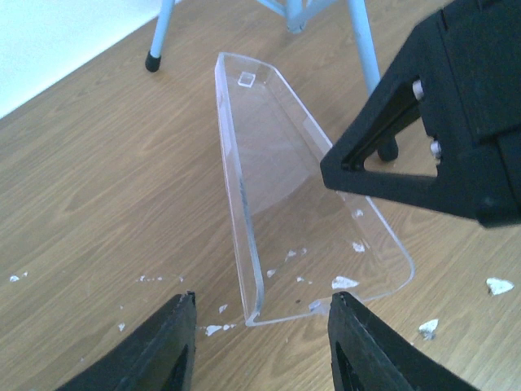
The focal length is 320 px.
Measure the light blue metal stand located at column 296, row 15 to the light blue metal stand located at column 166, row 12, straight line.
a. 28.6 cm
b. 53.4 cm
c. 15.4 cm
c. 15.4 cm
